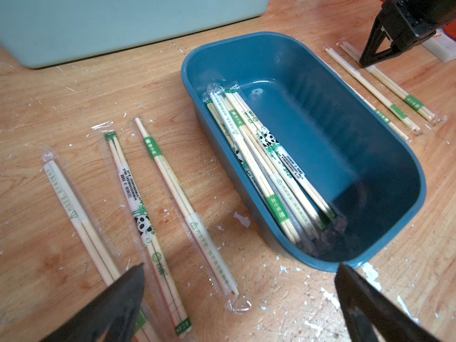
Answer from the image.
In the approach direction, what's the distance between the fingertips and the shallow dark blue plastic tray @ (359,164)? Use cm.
About 14.3 cm.
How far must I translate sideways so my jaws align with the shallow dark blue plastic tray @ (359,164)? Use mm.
Right: 146 mm.
